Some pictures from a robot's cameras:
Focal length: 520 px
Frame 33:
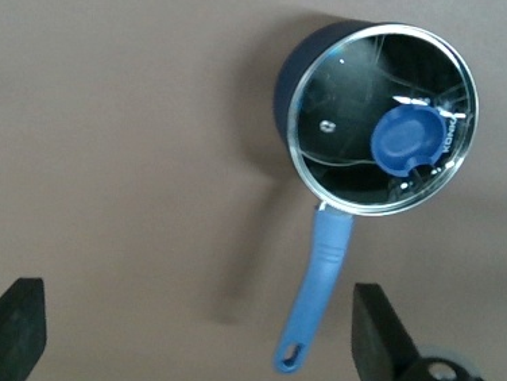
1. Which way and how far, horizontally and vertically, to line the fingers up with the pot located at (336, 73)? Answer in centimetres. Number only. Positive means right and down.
(10.0, -7.1)
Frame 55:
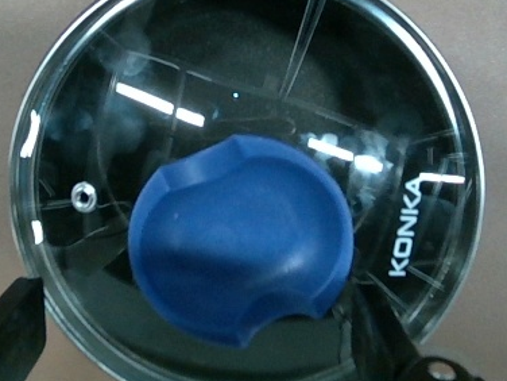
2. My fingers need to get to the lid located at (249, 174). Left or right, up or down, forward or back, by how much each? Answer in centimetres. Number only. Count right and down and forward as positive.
(1.5, -4.9, -2.6)
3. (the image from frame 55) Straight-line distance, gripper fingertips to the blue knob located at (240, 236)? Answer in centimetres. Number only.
4.2
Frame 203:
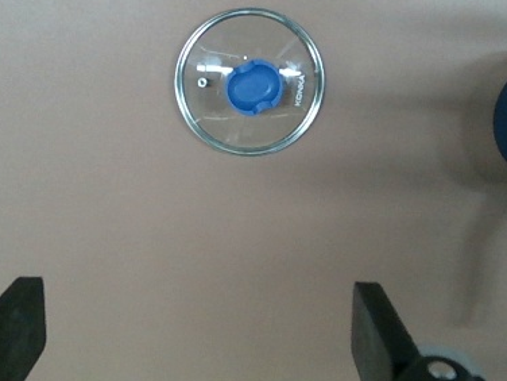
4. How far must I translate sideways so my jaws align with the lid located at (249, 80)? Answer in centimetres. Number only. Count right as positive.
2.9
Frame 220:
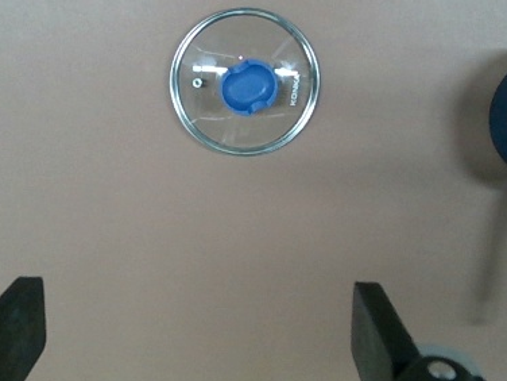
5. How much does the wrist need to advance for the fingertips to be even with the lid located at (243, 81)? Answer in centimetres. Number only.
41.2
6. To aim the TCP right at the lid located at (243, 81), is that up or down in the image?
up
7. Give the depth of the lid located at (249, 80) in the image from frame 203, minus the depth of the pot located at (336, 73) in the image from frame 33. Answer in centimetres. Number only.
11.7
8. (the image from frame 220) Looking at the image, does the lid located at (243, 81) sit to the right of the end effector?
Yes.
